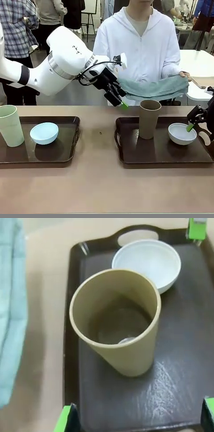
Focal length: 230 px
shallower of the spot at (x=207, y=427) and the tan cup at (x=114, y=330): spot at (x=207, y=427)
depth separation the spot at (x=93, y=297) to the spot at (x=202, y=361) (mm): 80
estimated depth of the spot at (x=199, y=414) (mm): 295
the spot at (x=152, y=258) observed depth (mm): 387
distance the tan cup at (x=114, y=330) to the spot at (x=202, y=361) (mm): 150
